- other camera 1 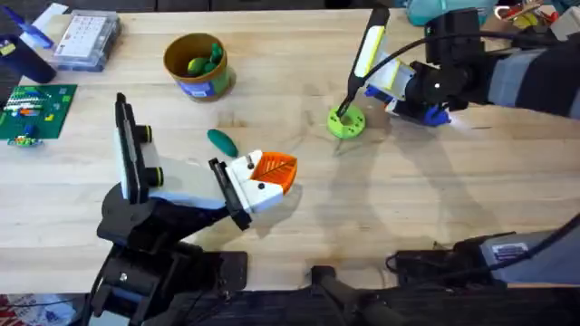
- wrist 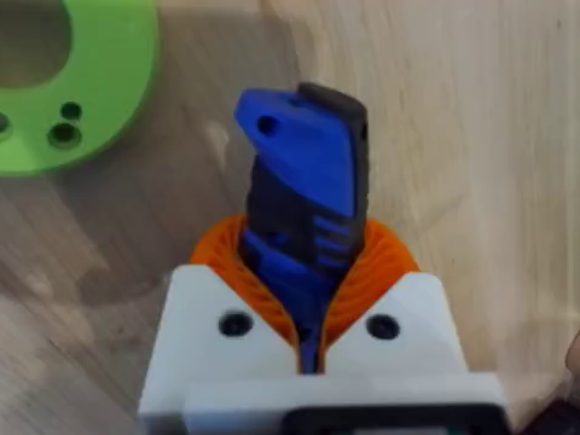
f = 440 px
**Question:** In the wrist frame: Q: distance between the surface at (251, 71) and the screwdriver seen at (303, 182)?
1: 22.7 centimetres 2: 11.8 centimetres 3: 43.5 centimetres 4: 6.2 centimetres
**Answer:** 4: 6.2 centimetres

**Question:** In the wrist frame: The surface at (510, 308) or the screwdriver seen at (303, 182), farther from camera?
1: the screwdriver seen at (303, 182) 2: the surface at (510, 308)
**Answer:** 2: the surface at (510, 308)

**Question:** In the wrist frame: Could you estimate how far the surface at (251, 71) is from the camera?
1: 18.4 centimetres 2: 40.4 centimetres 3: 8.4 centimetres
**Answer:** 1: 18.4 centimetres

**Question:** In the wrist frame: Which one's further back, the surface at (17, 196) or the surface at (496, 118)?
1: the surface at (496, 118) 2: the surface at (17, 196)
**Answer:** 1: the surface at (496, 118)

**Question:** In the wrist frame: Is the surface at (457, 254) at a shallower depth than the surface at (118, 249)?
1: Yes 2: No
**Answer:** 2: No

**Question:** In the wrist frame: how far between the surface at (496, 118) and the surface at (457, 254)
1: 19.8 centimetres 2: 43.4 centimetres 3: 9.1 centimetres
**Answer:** 3: 9.1 centimetres

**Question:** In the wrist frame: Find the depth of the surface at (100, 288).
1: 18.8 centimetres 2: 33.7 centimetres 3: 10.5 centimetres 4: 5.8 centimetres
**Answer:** 1: 18.8 centimetres

